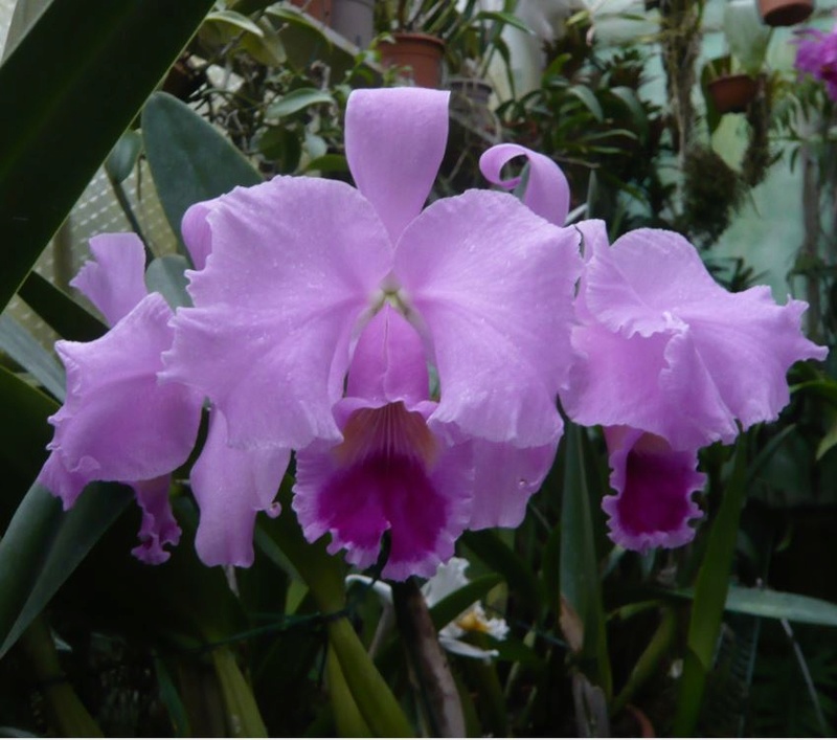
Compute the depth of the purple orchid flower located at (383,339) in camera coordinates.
541 mm.
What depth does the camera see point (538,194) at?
612 mm.
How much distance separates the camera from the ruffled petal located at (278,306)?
507 mm.
